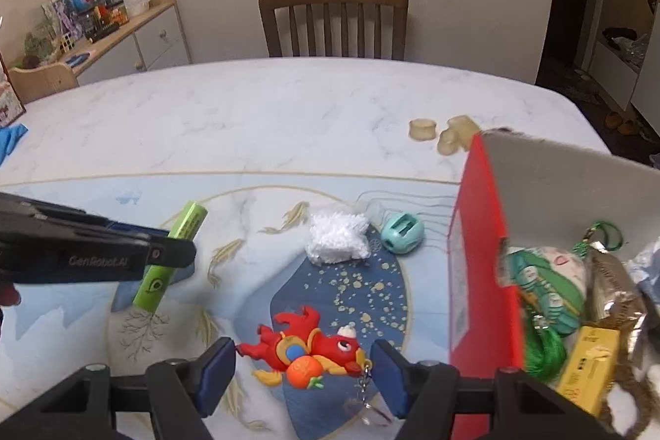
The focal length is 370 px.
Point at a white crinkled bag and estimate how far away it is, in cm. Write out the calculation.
Position in the image: (338, 237)
Endpoints: (308, 235), (366, 231)
Apparent size = sqrt((366 - 308)**2 + (235 - 231)**2) = 58 px
Physical size ~ 4.6 cm
Depth = focal length * physical size / apparent size = 370 * 4.6 / 58 = 29.3 cm
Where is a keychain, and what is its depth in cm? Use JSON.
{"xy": [307, 356], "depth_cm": 13.4}
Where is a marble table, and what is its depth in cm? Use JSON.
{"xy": [213, 120], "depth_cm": 44.4}
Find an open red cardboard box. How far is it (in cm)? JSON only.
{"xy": [481, 269], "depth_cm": 18.7}
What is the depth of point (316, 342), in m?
0.140
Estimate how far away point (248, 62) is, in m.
0.548
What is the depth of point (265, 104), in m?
0.454
